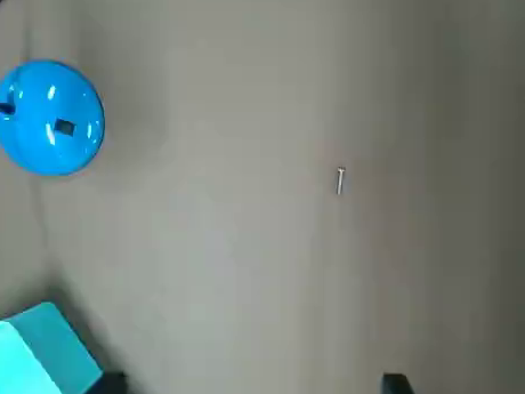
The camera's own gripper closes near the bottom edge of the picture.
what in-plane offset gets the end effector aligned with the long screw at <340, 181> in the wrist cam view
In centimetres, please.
right 7.8, then up 6.9
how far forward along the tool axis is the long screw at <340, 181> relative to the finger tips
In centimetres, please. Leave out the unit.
42.3
